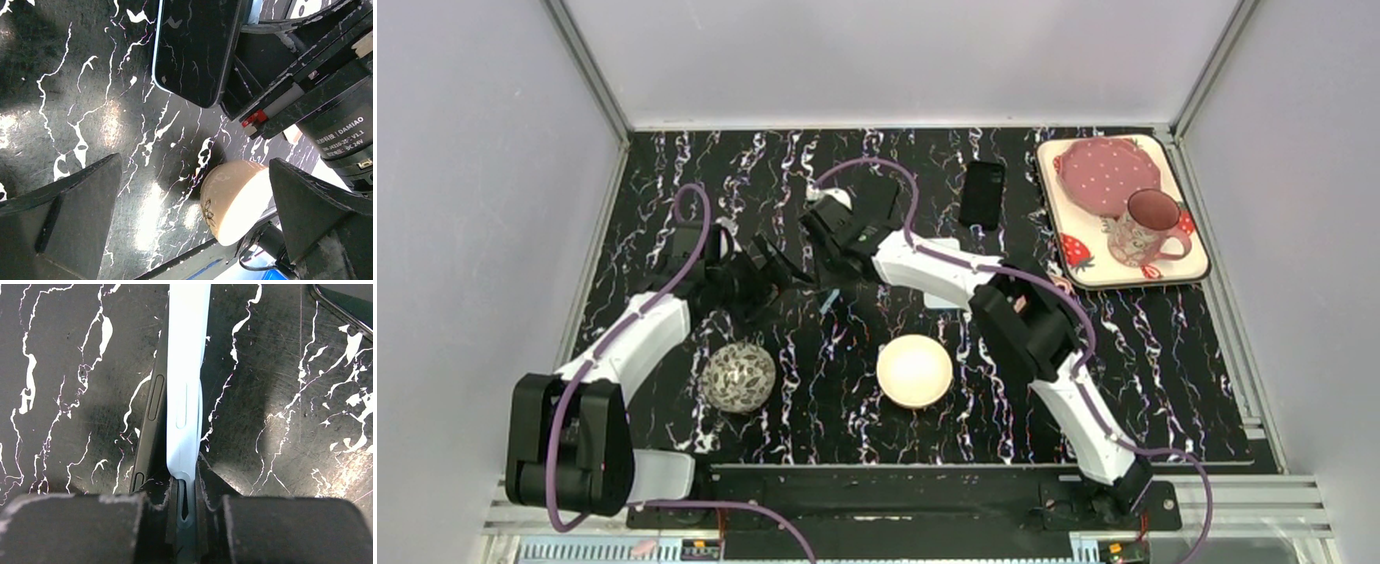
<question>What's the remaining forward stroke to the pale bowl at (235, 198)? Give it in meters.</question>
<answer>~0.045 m</answer>
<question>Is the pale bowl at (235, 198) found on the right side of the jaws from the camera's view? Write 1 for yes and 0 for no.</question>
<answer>1</answer>
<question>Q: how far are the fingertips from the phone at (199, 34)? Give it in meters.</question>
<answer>~0.084 m</answer>
